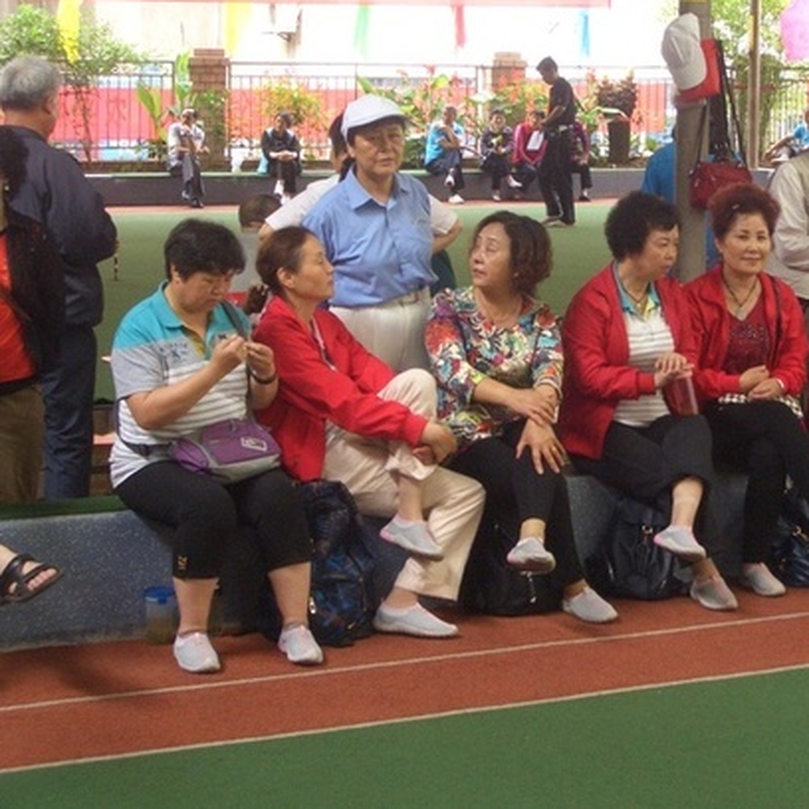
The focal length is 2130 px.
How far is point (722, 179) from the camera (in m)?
7.196
